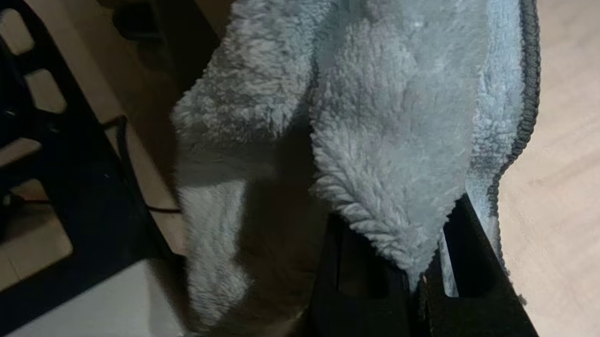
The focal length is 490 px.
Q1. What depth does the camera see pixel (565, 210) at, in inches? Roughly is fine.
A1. 12 inches

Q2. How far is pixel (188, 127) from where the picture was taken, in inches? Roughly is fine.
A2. 5 inches

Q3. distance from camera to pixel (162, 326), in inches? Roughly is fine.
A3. 11 inches

